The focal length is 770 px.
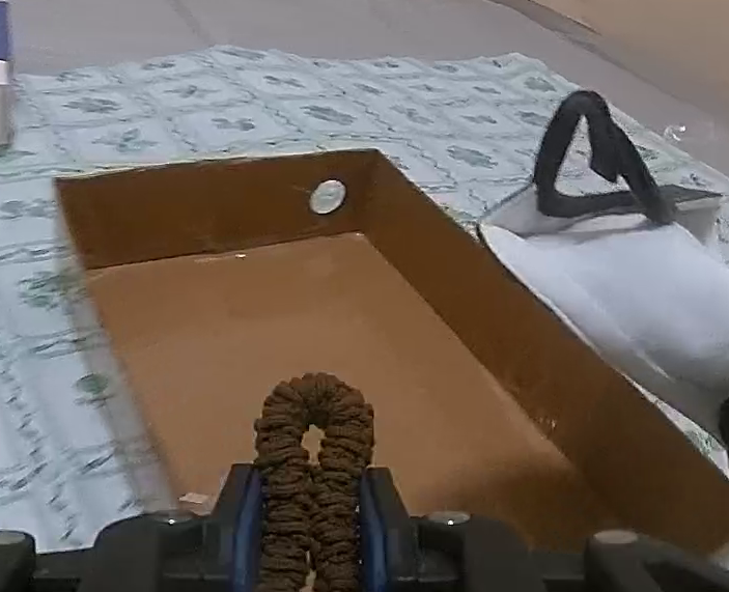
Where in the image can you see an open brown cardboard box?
(230, 204)

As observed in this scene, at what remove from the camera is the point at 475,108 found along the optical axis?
832 mm

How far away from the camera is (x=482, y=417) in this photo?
1.328 feet

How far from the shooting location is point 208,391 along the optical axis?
0.38m

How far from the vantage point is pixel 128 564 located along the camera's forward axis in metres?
0.09

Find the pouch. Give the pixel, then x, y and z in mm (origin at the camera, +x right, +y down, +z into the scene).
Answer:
[646, 291], at (80, -1, 211)

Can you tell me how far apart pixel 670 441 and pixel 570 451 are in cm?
6.8

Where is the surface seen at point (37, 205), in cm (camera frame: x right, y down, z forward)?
(-21.6, -6.0, 48.0)

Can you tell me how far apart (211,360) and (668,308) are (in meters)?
0.26

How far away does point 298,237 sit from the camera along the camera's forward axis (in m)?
0.51

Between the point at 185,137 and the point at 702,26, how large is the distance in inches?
40.16

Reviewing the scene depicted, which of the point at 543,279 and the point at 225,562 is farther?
the point at 543,279

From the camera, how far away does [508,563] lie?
0.293 ft

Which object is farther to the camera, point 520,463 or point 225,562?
point 520,463

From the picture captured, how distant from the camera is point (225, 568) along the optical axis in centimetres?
9.7

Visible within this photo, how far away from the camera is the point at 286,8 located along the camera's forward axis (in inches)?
39.97

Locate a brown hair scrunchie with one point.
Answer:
(312, 469)

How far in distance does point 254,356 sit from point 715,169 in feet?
2.31

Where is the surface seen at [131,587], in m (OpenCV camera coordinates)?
(-0.026, 0.033, 0.080)

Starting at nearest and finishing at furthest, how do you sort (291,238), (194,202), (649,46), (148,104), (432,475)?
(432,475) → (194,202) → (291,238) → (148,104) → (649,46)
